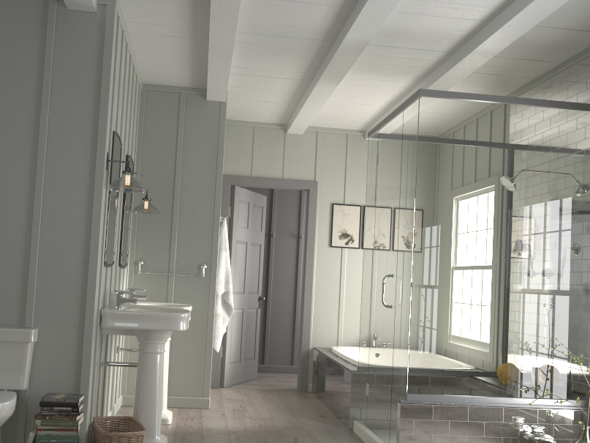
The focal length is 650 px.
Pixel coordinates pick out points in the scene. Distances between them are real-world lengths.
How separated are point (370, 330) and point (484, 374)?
1.03 meters

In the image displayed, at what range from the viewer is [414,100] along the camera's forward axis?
4.13m

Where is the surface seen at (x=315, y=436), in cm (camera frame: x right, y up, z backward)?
(15, -159, -476)

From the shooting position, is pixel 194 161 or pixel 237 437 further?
pixel 194 161

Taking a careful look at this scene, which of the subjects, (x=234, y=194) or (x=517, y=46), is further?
(x=234, y=194)

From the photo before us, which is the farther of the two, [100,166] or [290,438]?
[290,438]

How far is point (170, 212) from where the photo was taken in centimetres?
560

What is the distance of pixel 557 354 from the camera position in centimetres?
405

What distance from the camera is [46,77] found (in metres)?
3.81

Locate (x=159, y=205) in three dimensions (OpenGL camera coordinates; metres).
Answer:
(-1.18, 0.14, -5.59)

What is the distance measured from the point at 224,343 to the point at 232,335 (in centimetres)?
15

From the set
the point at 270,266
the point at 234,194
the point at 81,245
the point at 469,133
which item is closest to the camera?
the point at 81,245

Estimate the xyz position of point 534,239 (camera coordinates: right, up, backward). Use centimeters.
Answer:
(149, -11, -409)

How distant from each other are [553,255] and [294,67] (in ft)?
7.70

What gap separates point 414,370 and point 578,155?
1.72 meters

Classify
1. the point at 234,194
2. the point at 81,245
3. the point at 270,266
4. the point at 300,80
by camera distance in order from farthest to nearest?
the point at 270,266 > the point at 234,194 > the point at 300,80 > the point at 81,245

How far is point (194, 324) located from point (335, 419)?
56.6 inches

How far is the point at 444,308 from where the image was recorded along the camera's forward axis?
396cm

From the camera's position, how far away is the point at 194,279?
5.59 m

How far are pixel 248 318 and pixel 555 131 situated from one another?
4.00 m

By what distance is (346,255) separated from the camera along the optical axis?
6848 millimetres

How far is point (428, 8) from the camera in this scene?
389 cm

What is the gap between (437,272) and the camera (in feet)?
13.0
